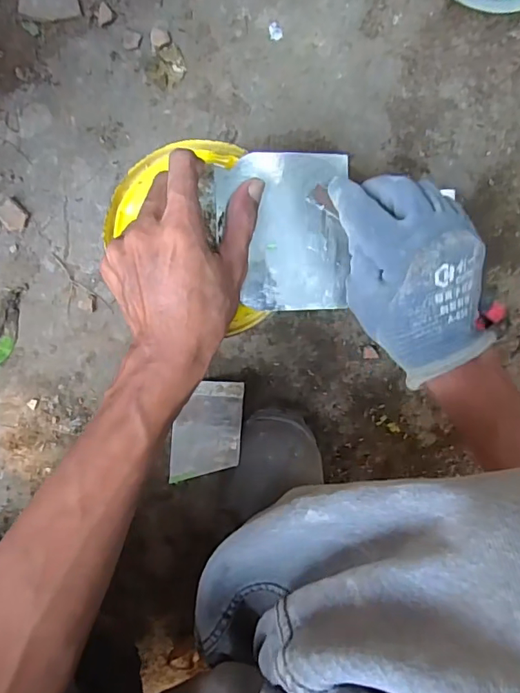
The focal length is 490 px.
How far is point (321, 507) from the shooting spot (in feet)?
0.844

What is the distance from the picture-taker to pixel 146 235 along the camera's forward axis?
31.0 cm

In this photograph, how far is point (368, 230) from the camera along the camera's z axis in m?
0.322

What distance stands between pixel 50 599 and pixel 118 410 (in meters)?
0.110

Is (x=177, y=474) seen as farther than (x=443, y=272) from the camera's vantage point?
Yes

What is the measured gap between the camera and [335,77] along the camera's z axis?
0.509 metres

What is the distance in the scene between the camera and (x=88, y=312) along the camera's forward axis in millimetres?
532

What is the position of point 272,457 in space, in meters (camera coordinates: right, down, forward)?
(0.013, 0.112, 0.491)

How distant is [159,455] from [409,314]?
33.6cm

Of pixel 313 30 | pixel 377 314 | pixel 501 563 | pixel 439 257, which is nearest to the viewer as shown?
pixel 501 563

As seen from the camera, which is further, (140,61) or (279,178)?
(140,61)

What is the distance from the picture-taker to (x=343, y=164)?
0.374 m

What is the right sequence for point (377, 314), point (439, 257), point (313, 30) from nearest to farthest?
1. point (439, 257)
2. point (377, 314)
3. point (313, 30)

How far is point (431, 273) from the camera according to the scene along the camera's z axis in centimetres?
31.3

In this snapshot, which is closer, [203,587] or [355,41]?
[203,587]

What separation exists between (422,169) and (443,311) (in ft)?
0.865

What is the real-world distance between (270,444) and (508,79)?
46.9 cm

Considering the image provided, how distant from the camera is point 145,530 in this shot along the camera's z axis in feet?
1.796

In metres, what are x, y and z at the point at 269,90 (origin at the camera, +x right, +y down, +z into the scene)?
(0.010, -0.271, 0.510)

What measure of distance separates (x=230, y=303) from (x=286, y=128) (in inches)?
10.64

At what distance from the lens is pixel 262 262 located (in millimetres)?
377

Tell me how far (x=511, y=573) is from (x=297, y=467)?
359 millimetres

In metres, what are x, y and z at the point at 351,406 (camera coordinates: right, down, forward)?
(0.103, 0.068, 0.550)
